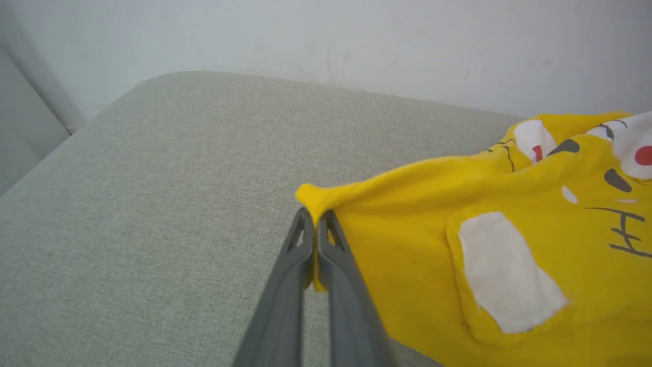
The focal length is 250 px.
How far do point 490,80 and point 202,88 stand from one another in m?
0.522

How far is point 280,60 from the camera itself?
0.532 m

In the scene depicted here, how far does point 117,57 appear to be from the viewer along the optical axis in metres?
0.588

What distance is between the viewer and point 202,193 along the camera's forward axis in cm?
21.8

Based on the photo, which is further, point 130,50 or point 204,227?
point 130,50

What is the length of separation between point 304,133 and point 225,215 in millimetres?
126

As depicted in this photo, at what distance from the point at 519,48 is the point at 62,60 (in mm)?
1048

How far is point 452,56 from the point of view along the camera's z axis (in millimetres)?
468

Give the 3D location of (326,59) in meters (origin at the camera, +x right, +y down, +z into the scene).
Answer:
(0.004, -0.240, 0.514)

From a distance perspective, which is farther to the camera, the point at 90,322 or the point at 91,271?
the point at 91,271

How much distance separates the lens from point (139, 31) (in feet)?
1.740

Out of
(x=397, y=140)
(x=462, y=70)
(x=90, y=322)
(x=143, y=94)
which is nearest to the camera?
(x=90, y=322)

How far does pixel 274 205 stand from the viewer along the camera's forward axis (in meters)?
0.210

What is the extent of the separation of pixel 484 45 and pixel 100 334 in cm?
61.8

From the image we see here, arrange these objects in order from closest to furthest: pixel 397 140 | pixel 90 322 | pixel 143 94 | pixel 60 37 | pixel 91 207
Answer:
1. pixel 90 322
2. pixel 91 207
3. pixel 397 140
4. pixel 143 94
5. pixel 60 37

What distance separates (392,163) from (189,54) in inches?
21.40

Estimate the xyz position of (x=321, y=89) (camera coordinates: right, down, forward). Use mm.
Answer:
(-5, -133, 384)

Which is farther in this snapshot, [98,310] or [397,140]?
[397,140]

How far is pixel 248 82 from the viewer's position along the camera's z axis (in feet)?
1.264

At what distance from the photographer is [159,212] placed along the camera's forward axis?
8.05 inches

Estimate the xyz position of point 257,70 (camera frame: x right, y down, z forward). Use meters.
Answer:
(-0.148, -0.236, 0.556)

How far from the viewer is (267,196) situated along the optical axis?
0.710ft

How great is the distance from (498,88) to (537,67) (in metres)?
0.070
